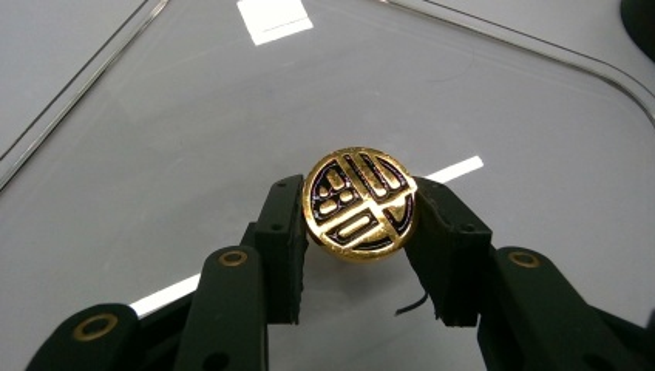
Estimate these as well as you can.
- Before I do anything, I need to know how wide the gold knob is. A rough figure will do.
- Roughly 3 centimetres.
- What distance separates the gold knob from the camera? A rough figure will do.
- 9 centimetres from the camera.
